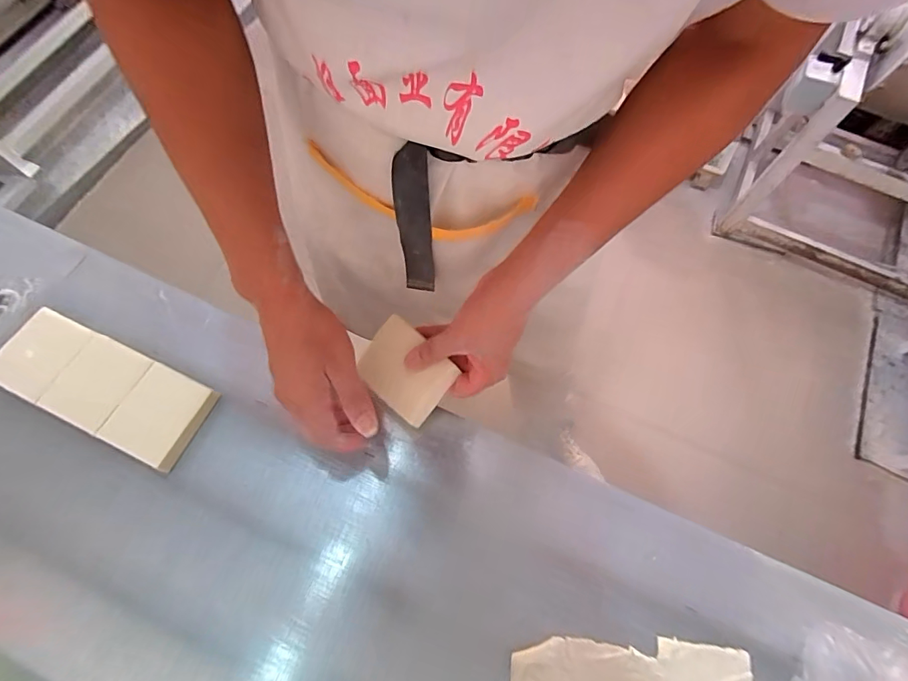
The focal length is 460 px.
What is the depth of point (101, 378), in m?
0.481
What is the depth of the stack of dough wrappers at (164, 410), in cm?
48.8
